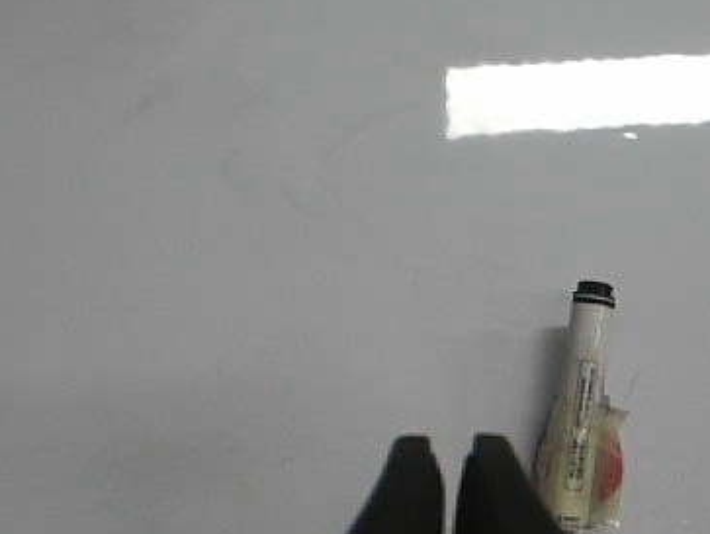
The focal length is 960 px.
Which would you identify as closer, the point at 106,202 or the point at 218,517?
the point at 218,517

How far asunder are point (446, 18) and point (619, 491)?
0.20 m

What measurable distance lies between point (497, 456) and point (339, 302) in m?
0.26

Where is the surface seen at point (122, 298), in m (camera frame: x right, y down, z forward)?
(-0.086, 0.011, 0.372)

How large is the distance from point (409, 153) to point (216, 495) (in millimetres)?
147

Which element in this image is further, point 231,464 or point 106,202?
point 106,202

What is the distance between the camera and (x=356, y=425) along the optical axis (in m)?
0.36

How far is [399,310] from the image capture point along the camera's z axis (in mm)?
366

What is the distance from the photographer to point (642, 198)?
372mm

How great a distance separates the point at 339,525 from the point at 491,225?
0.12 meters

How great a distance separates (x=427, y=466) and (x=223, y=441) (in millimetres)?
261

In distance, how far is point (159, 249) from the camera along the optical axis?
1.232 feet

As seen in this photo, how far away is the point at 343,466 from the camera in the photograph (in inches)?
13.89

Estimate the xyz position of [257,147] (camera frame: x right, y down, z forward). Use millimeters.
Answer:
(-38, -47, 384)

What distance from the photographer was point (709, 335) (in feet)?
1.18

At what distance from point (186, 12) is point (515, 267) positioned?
0.17 meters

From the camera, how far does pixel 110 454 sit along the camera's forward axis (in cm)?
35.8

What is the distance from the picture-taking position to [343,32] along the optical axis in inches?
15.55

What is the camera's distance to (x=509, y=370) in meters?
0.36

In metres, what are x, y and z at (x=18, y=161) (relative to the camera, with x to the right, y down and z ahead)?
(-0.128, -0.041, 0.387)

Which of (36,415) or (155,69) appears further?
(155,69)
